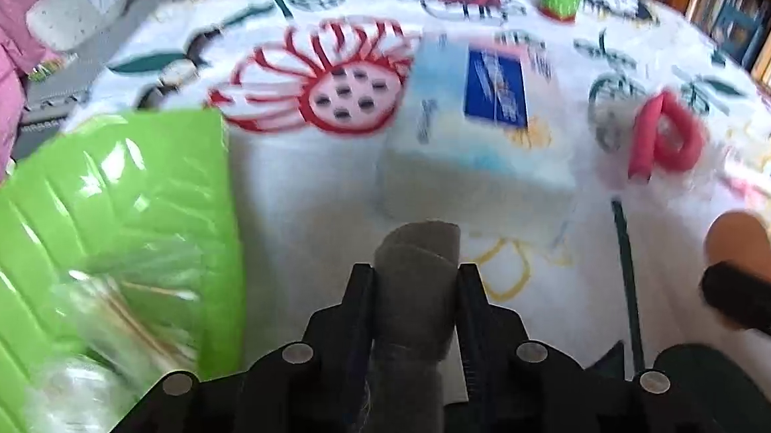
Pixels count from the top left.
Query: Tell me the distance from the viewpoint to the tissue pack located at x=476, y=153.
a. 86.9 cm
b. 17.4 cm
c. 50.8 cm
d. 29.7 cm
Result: b
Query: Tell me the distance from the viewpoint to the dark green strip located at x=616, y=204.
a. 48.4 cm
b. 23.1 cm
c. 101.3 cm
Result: b
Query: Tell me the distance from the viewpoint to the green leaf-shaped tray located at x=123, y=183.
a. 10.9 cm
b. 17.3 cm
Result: b
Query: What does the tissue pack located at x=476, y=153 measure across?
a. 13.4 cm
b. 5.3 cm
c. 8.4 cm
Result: c
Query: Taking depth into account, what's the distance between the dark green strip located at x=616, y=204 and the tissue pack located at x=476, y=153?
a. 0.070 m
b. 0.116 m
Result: b
